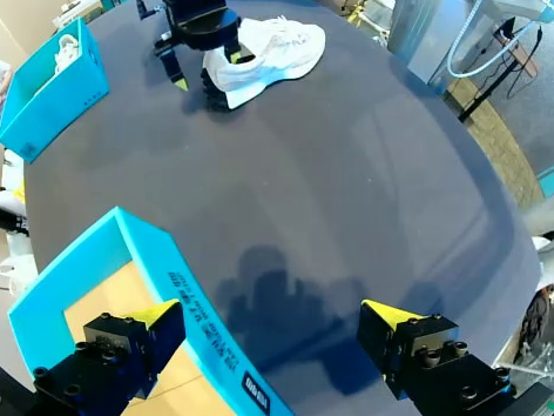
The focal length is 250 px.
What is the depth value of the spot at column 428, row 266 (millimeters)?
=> 353 mm
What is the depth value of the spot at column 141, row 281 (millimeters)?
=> 334 mm
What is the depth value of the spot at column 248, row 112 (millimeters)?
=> 428 mm
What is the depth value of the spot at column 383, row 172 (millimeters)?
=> 398 mm
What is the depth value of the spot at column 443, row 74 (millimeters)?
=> 689 mm
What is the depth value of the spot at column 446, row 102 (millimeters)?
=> 1350 mm
